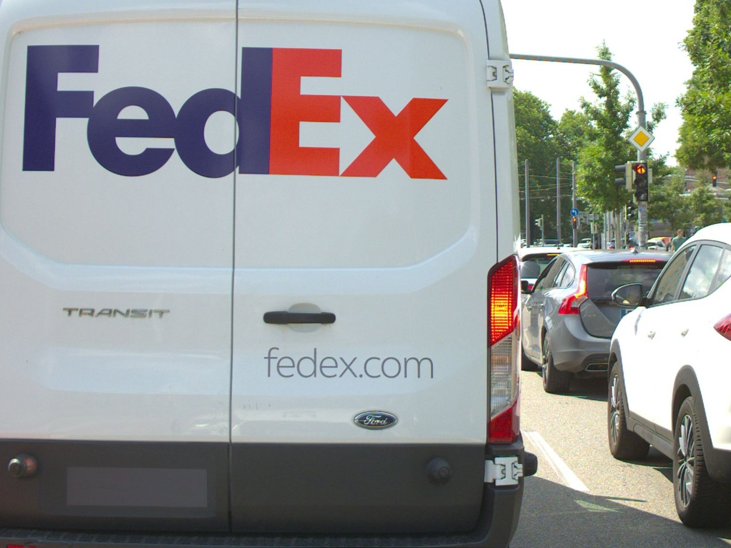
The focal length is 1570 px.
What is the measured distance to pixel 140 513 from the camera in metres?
5.15

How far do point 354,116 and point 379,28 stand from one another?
0.98ft

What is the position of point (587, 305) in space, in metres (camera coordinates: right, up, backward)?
(2.17, -0.31, -15.28)

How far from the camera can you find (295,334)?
518 centimetres

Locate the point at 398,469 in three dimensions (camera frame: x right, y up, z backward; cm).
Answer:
(11, -63, -510)

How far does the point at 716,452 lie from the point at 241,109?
4017 mm

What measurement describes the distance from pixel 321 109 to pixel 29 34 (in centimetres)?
103

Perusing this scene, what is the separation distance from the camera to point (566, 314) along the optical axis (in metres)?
15.3

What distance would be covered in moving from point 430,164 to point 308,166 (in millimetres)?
409

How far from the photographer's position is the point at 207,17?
5213mm

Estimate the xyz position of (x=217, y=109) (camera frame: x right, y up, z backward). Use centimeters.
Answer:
(-49, 54, -519)

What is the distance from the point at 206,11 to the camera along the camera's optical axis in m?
5.22

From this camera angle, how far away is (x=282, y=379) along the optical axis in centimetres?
513

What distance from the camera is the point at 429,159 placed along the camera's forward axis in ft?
17.2

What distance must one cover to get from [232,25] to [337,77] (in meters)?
0.39

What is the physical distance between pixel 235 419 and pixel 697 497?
400 cm

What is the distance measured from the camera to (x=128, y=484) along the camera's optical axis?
16.9ft

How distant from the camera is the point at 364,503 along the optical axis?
5131 millimetres
